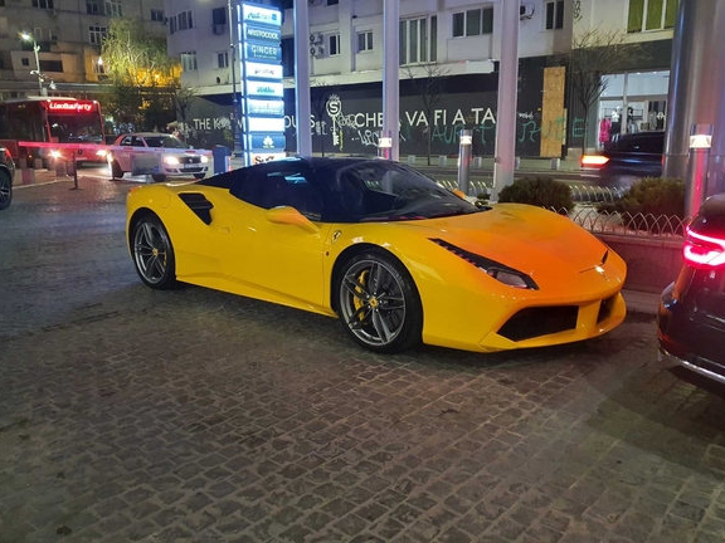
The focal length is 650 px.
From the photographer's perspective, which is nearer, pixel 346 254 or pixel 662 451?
pixel 662 451

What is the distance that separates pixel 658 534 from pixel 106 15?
263ft

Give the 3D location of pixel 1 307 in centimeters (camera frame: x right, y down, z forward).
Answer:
(-343, 34, 621)

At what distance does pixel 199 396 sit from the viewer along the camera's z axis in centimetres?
411

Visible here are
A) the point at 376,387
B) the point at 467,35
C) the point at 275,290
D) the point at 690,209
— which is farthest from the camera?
the point at 467,35

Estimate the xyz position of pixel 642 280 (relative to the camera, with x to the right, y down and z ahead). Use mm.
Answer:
(2798, 94, 6396)

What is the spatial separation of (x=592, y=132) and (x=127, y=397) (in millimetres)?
28670

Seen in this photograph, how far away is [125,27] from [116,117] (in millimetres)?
8468

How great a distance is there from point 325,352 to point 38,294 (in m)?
3.52

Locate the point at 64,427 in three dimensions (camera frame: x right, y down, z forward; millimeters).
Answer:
(-1695, 893, 3712)

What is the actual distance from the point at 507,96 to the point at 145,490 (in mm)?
10204

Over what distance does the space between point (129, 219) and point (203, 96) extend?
145ft

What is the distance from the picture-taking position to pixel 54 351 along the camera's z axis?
4985 millimetres

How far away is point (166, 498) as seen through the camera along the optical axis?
9.79 ft

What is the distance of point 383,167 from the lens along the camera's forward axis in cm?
587

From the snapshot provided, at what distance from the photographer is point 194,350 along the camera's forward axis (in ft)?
16.4

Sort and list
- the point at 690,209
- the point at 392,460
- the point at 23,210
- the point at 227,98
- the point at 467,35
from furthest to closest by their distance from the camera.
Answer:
the point at 227,98, the point at 467,35, the point at 23,210, the point at 690,209, the point at 392,460

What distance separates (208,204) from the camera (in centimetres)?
610

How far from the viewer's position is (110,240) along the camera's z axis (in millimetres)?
9953

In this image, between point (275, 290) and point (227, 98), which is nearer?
point (275, 290)

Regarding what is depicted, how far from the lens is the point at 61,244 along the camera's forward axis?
9.57 m

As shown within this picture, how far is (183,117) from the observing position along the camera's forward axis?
50691 millimetres

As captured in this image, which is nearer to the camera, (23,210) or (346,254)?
(346,254)
